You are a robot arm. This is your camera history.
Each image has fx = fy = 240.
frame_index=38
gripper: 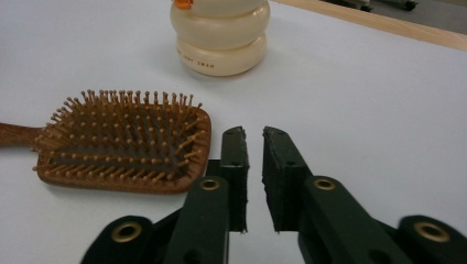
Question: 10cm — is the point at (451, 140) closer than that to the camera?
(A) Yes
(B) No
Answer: (B) No

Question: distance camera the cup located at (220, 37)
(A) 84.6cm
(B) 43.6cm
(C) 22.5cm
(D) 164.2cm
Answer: (C) 22.5cm

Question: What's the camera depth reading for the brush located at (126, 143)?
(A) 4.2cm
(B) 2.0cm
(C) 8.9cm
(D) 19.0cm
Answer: (D) 19.0cm

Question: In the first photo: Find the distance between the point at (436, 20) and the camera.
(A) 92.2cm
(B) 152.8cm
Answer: (B) 152.8cm

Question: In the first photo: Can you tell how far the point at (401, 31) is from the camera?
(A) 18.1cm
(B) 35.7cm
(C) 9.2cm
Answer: (B) 35.7cm

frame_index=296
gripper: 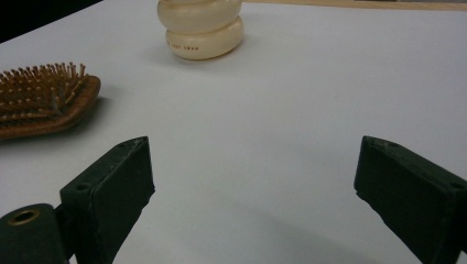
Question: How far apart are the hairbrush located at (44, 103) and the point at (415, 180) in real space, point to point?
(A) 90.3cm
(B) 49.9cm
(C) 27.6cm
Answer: (C) 27.6cm

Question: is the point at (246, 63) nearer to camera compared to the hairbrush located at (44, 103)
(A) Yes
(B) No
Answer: (B) No

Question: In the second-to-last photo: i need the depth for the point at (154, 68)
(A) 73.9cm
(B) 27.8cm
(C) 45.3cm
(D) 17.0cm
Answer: (B) 27.8cm

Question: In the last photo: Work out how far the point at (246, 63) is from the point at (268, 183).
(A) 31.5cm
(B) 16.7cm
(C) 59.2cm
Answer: (B) 16.7cm

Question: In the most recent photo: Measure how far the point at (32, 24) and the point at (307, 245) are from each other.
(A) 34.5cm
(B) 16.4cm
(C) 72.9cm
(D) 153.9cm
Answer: (D) 153.9cm

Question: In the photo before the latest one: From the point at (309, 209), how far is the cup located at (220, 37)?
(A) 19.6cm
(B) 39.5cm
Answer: (A) 19.6cm

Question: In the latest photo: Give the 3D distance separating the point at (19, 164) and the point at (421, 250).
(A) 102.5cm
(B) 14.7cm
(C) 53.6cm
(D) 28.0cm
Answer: (D) 28.0cm

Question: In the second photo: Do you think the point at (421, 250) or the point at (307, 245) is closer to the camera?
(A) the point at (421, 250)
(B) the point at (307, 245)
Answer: (A) the point at (421, 250)

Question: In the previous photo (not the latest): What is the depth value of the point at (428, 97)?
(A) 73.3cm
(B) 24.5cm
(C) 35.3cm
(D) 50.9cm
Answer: (B) 24.5cm

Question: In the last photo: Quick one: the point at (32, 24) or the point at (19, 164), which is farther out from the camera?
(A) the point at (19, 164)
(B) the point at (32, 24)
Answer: (B) the point at (32, 24)

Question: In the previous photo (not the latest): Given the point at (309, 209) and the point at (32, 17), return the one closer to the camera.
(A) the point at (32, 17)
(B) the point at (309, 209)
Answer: (B) the point at (309, 209)

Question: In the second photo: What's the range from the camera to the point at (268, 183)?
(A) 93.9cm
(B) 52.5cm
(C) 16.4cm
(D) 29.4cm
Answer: (C) 16.4cm

